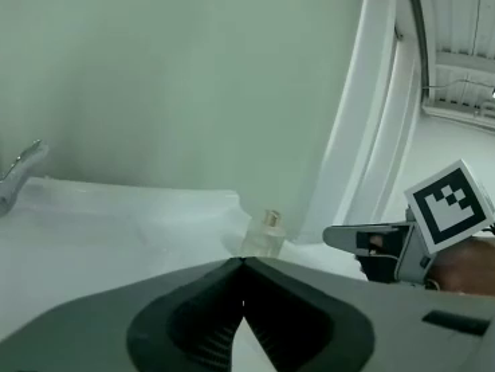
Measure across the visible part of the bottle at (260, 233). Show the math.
Physical size ≈ 6.2 cm
Edge pixels: (248, 230), (282, 241)
Size in pixels = sqrt((282 - 248)^2 + (241 - 230)^2) = 36 px
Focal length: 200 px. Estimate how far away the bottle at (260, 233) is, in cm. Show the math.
Depth = focal length * physical size / size in pixels = 200 * 6.2 / 36 = 34.4 cm
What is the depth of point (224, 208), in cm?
51.6
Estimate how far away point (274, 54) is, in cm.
70.1
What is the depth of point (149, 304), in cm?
6.1
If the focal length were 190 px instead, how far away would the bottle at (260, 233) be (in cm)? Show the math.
Depth = focal length * physical size / size in pixels = 190 * 6.2 / 36 = 32.7 cm
